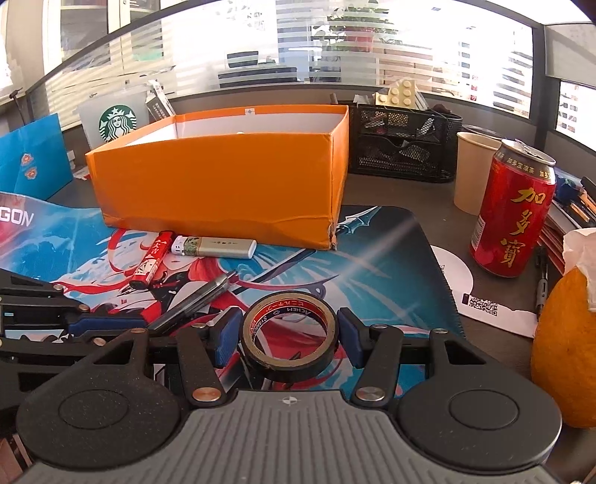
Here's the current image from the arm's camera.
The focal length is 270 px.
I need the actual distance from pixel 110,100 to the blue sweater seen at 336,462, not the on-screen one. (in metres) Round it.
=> no blue sweater visible
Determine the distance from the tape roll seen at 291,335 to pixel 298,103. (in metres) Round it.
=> 0.43 meters
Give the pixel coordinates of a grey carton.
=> not in view
